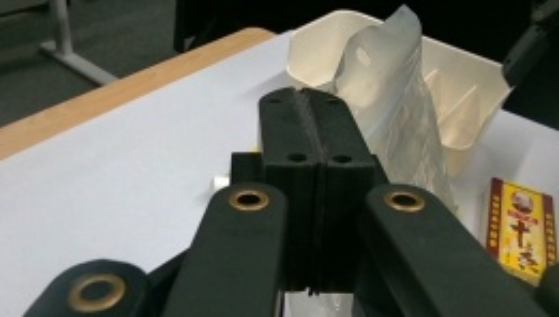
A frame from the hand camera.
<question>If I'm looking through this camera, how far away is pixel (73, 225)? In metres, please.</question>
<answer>0.378 metres</answer>
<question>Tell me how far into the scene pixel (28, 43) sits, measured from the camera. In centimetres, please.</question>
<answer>199.1 centimetres</answer>
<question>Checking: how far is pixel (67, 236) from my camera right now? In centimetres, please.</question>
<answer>36.9 centimetres</answer>
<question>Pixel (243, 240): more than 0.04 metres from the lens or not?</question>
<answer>yes</answer>
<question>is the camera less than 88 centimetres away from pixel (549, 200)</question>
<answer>yes</answer>
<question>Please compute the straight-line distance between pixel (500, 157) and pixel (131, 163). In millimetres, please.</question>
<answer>415 millimetres</answer>
